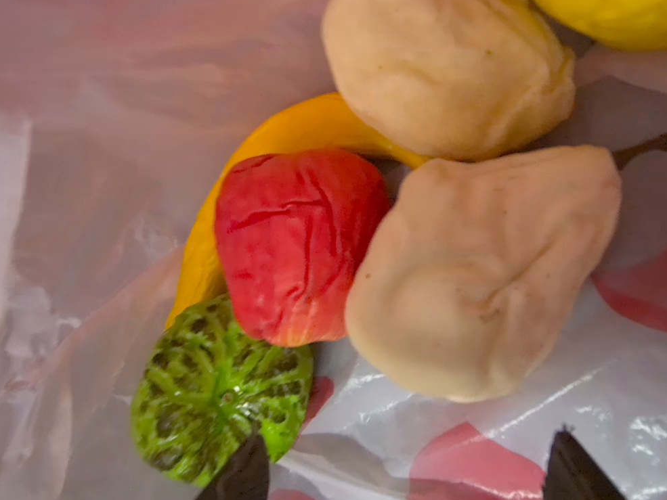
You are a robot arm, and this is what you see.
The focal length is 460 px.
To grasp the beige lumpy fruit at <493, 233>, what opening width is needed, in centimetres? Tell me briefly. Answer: 5.7 cm wide.
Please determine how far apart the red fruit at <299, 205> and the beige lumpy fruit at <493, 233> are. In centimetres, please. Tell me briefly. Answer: I get 6.7 cm.
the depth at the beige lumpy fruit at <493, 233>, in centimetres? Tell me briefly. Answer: Looks like 12.5 cm.
